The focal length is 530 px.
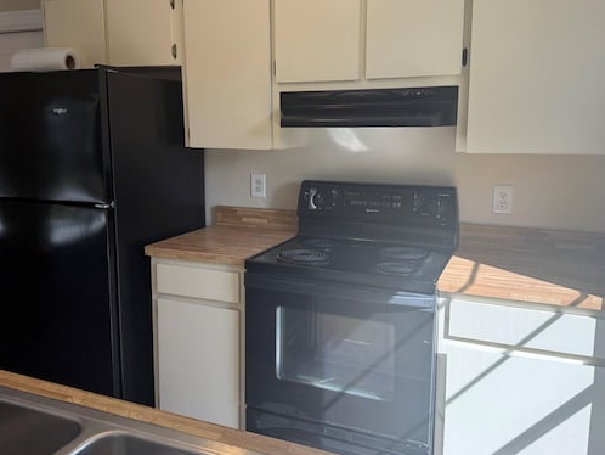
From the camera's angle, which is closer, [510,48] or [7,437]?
[7,437]

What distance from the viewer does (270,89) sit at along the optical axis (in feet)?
7.16

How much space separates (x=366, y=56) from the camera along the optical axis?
6.56ft

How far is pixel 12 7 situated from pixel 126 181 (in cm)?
187

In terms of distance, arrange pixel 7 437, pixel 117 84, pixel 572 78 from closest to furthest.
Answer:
pixel 7 437
pixel 572 78
pixel 117 84

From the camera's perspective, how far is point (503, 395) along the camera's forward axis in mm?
1701

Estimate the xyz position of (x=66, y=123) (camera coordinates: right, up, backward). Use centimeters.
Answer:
(-92, 41, -206)

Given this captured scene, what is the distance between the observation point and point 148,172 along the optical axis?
7.43 feet

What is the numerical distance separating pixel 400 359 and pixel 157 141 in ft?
4.47

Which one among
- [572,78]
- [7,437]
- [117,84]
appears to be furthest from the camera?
[117,84]

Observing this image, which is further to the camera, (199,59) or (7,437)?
(199,59)

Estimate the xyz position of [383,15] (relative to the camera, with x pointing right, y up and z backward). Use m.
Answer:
(0.30, 0.78, -1.94)

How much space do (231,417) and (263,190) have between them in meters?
1.06

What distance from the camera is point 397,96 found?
1942 mm

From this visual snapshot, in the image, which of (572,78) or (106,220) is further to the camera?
(106,220)

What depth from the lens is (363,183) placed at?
2352 millimetres

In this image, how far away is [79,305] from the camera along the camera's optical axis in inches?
86.1

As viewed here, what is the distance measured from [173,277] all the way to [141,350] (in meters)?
0.38

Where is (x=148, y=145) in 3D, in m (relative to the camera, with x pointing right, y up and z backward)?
(-0.65, 0.35, -2.25)

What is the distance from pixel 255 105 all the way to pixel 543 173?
1198 mm

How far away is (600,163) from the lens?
6.58 feet

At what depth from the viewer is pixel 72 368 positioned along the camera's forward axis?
2253 mm

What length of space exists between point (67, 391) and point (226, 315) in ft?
3.34
